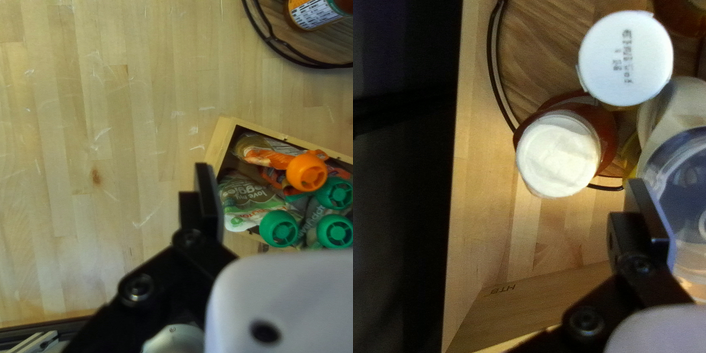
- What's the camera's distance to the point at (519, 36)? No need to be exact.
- 42 cm.
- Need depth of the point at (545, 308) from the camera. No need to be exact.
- 43 cm.
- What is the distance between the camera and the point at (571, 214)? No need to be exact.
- 47 cm.
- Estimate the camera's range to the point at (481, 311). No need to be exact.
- 47 cm.
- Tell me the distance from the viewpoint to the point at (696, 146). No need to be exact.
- 15 cm.
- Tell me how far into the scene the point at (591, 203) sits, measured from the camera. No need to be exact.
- 47 cm.
